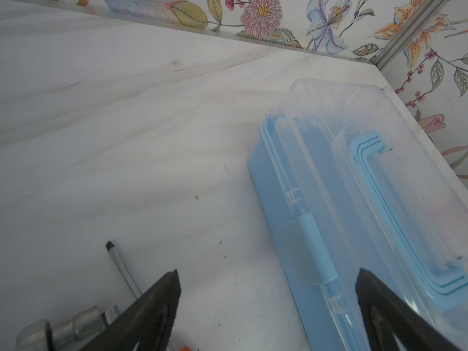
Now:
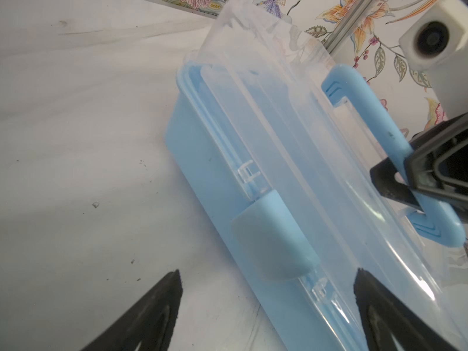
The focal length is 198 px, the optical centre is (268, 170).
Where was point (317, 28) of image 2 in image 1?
[368, 46]
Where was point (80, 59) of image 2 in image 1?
[185, 89]
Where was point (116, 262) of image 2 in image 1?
[210, 241]
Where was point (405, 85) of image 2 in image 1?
[467, 99]
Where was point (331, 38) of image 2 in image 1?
[382, 54]
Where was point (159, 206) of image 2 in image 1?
[237, 202]
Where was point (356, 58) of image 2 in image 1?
[410, 73]
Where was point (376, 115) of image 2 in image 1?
moved
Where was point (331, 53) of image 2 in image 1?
[381, 69]
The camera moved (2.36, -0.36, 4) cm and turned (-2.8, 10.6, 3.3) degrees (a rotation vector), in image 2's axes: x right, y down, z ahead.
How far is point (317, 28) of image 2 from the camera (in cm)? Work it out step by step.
Match in image 1: (368, 46)
Lens distortion: small, but non-square pixels can throw off triangulation
Depth by eye ~ 59.4 cm
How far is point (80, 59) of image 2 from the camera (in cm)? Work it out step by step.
Match in image 1: (185, 89)
Lens distortion: small, but non-square pixels can throw off triangulation
Depth by eye ~ 20.6 cm
